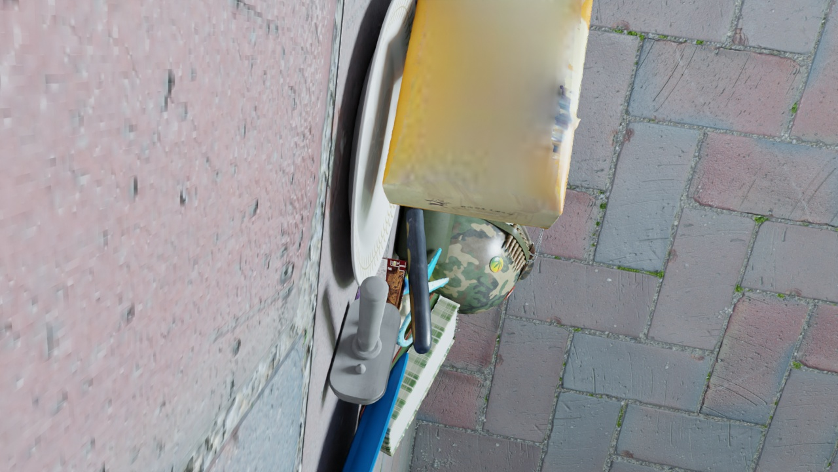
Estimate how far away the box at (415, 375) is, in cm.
81.2
